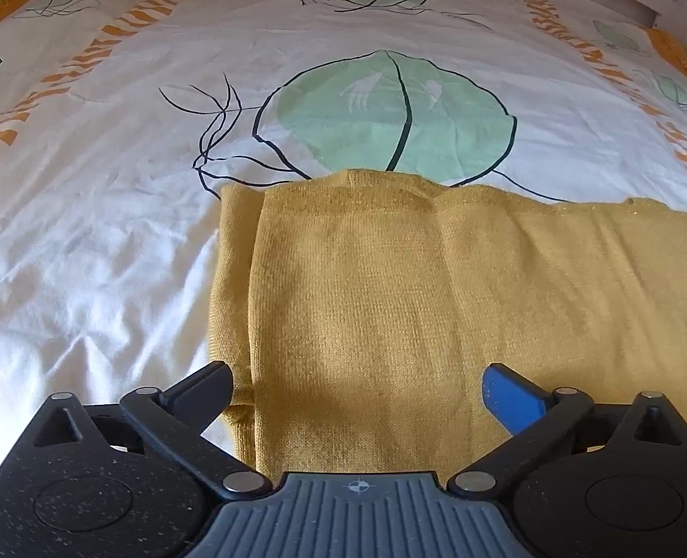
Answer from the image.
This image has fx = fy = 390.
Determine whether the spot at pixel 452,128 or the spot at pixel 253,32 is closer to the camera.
The spot at pixel 452,128
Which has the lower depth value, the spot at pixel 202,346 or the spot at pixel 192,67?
The spot at pixel 202,346
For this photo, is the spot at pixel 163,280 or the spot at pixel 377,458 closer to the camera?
The spot at pixel 377,458
